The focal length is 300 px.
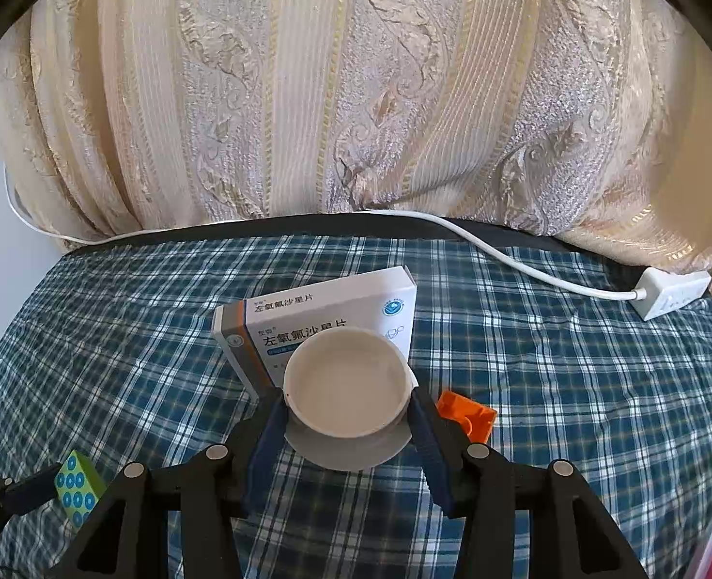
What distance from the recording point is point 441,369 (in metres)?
0.178

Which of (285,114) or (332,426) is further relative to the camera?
(285,114)

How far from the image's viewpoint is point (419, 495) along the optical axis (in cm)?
12.1

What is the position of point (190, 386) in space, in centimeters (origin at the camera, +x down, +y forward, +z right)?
(6.6, 17.8, -11.6)

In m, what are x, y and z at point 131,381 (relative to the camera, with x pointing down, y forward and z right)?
(0.070, 0.181, -0.181)

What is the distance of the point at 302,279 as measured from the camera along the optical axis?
0.833 ft

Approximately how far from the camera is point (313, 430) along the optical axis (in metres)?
0.099

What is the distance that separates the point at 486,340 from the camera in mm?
191

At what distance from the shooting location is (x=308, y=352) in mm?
121

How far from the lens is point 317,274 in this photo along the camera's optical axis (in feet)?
0.844

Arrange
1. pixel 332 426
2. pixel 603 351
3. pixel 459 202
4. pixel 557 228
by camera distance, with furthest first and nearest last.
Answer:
1. pixel 459 202
2. pixel 557 228
3. pixel 603 351
4. pixel 332 426

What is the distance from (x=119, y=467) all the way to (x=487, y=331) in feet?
0.912

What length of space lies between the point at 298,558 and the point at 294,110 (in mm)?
338

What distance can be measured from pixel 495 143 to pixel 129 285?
0.403 metres

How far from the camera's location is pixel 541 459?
0.405ft

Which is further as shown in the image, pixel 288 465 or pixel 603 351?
pixel 603 351

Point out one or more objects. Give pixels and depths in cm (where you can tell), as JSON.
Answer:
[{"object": "white round cup", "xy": [346, 387], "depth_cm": 11.3}, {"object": "orange brick", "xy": [467, 414], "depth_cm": 13.2}, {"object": "beige patterned curtain", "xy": [348, 97], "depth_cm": 22.9}, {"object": "power strip", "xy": [671, 290]}]

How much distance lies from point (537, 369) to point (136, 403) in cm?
28.9
